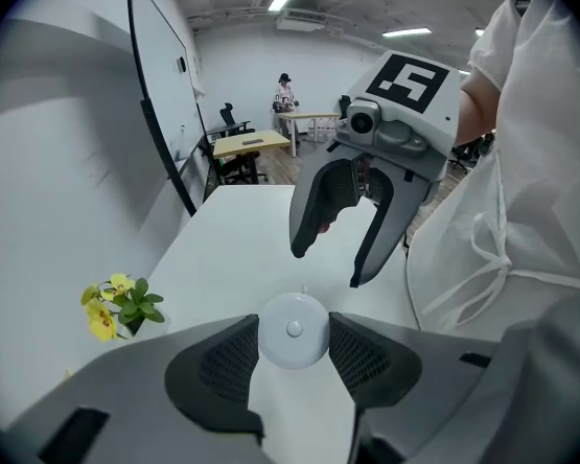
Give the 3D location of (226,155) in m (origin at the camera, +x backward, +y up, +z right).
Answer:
(-1.127, 0.611, -0.505)

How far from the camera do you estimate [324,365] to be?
19.0 cm

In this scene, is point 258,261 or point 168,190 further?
point 168,190

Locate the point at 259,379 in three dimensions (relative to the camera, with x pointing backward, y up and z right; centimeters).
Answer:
(-17.9, -22.0, -4.6)

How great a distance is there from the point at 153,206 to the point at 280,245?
36.68 inches

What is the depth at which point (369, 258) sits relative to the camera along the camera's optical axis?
9.2 cm

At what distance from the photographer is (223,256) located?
0.35 metres

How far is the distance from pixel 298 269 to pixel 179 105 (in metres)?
1.11

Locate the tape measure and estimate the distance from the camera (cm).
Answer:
[292,333], 8.6 cm

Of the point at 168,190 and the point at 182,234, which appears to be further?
the point at 168,190

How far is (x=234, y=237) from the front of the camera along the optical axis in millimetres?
389

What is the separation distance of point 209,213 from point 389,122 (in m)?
0.50

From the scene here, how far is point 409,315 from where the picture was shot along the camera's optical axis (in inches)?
8.82

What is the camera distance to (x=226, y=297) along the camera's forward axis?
0.28 metres

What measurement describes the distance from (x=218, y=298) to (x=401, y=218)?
0.31 metres

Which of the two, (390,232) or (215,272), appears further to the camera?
(215,272)

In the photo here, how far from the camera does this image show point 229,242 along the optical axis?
0.38m

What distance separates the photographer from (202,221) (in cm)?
44.6
